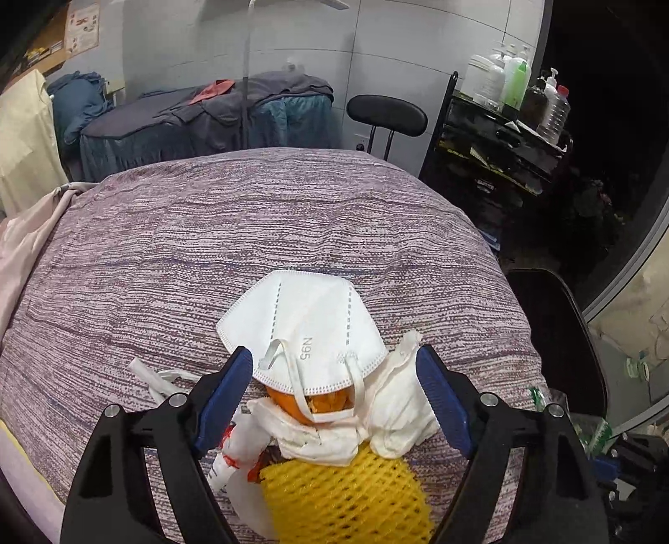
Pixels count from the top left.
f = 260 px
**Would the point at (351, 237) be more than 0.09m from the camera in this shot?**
yes

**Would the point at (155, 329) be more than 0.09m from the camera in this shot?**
yes

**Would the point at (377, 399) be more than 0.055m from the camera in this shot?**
yes

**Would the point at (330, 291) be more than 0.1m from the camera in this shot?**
yes

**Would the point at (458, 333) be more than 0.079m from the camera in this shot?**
yes

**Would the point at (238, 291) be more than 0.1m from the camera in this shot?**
yes

